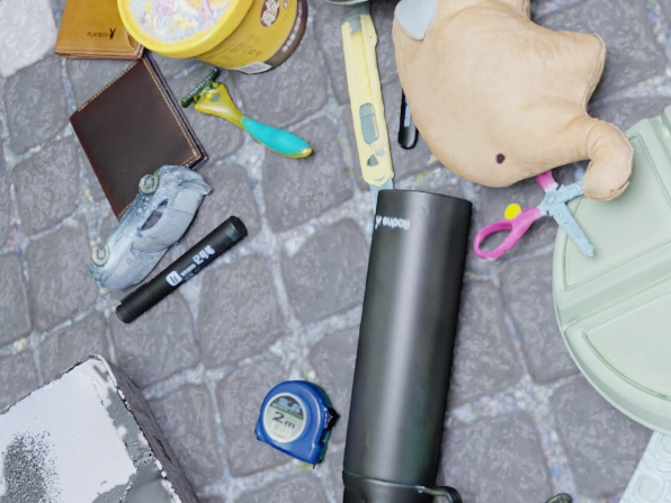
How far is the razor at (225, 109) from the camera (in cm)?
82.8
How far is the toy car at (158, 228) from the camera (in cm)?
83.3
